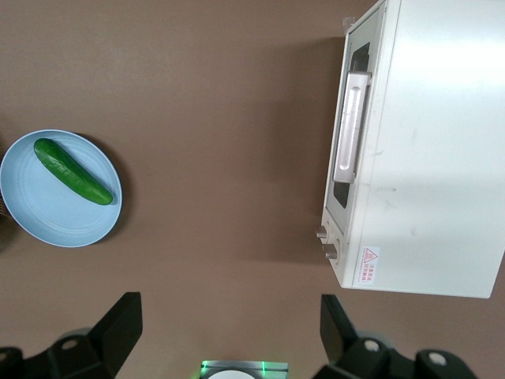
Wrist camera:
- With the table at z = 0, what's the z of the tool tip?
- ~427 millimeters
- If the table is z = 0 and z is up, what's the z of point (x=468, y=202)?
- ~207 millimeters
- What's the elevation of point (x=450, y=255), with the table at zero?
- ~206 millimeters
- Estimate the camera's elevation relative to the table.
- ~562 millimeters
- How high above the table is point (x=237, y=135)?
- ~0 millimeters
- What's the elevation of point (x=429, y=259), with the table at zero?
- ~206 millimeters
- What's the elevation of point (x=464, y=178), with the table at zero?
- ~207 millimeters
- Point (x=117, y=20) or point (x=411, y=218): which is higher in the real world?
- Point (x=411, y=218)
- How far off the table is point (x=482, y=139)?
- ~208 millimeters
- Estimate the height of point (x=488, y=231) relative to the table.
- ~207 millimeters
